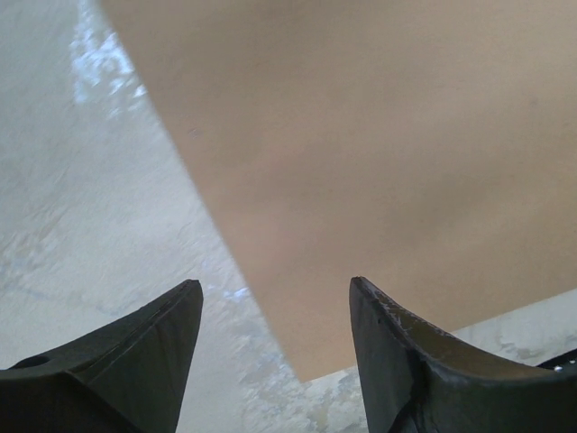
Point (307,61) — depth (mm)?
207mm.

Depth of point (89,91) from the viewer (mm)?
207mm.

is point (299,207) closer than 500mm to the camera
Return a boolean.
True

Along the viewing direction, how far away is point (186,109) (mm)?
214mm.

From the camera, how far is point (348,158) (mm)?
230mm.

